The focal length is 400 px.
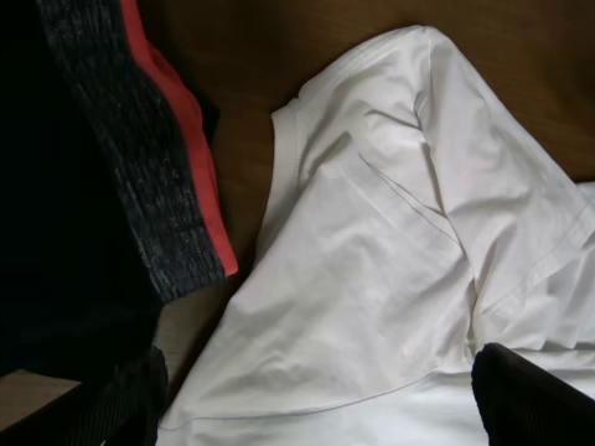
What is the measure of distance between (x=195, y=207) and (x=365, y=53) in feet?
0.609

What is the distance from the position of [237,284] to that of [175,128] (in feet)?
0.419

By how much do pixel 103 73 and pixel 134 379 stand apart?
15.5cm

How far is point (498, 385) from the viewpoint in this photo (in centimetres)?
8.1

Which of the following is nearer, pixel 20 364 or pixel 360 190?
pixel 20 364

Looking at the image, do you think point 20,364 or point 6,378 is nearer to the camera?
point 20,364

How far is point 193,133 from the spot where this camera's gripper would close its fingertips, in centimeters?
13.1

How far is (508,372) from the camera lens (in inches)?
3.05

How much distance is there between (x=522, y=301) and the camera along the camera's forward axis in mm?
330

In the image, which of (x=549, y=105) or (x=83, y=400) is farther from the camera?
(x=549, y=105)

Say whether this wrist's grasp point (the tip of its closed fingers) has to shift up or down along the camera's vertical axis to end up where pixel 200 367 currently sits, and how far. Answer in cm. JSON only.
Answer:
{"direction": "down", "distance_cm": 5.5}

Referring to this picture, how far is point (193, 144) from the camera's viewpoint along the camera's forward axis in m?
0.189

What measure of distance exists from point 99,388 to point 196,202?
13.9 cm

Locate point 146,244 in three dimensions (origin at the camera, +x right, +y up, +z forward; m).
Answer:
(-0.074, -0.011, 0.203)

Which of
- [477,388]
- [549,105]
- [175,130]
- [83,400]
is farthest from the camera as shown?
[549,105]

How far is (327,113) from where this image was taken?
296 millimetres

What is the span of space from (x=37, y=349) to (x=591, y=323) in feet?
1.377

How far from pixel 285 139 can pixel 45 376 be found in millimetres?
213

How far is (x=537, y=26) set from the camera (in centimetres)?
34.1

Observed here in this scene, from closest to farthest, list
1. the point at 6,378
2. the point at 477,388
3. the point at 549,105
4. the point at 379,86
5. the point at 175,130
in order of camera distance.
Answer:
the point at 477,388 < the point at 175,130 < the point at 6,378 < the point at 379,86 < the point at 549,105

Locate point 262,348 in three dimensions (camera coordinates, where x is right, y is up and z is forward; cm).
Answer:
(-2.3, -8.2, 26.3)

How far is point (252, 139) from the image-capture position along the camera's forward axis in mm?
283

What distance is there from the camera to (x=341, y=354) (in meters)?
0.287

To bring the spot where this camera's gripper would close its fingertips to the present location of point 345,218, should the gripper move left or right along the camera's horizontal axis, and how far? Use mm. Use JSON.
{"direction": "right", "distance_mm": 31}

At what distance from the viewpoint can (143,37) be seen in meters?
0.211

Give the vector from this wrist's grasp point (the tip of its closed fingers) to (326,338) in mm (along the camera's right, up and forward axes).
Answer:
(16, -48, 189)

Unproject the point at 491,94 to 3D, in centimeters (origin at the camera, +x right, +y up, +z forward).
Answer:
(15.4, 10.2, 30.8)
